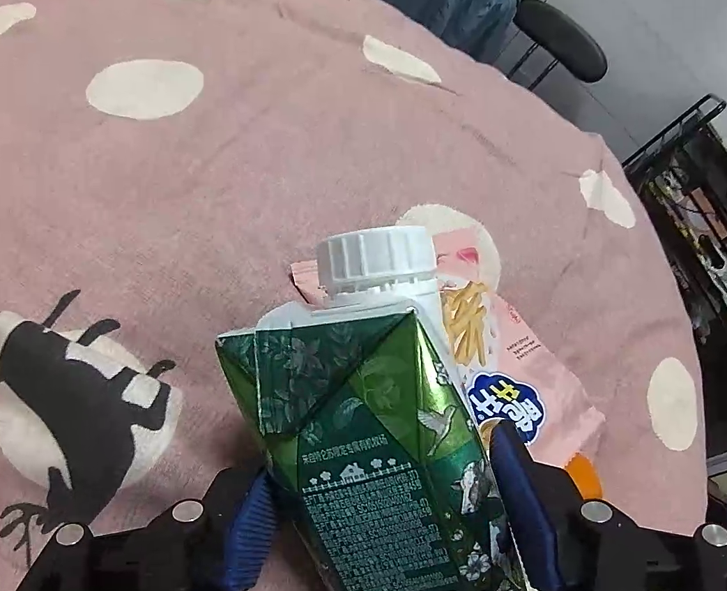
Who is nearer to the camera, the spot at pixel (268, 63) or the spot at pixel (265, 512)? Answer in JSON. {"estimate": "spot at pixel (265, 512)"}
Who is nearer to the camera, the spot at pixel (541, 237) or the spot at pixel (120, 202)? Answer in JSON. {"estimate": "spot at pixel (120, 202)"}
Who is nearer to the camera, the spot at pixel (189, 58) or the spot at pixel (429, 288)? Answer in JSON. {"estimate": "spot at pixel (429, 288)"}
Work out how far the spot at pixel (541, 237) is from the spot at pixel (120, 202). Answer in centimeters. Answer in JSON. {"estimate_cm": 23.2}
